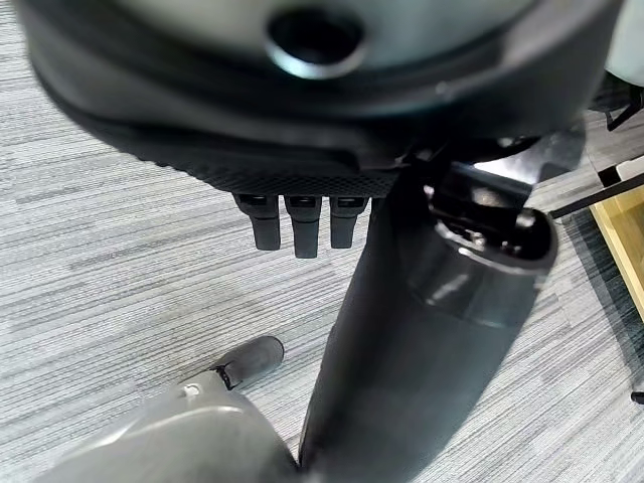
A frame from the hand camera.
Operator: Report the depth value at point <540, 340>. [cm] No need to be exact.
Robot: 71 cm.
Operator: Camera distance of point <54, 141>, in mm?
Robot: Point <54, 141> sits about 505 mm away.
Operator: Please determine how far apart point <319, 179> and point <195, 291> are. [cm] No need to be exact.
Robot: Roughly 52 cm.
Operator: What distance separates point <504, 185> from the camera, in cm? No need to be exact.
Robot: Estimated at 5 cm.
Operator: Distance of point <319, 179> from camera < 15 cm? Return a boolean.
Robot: True
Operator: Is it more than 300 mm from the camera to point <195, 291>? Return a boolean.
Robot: True
